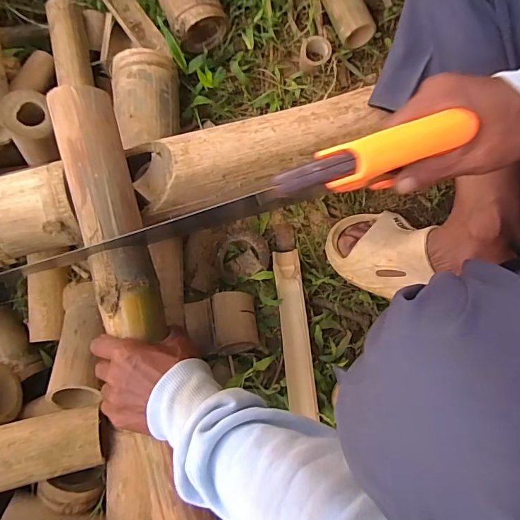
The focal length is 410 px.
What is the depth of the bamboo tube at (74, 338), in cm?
50.7
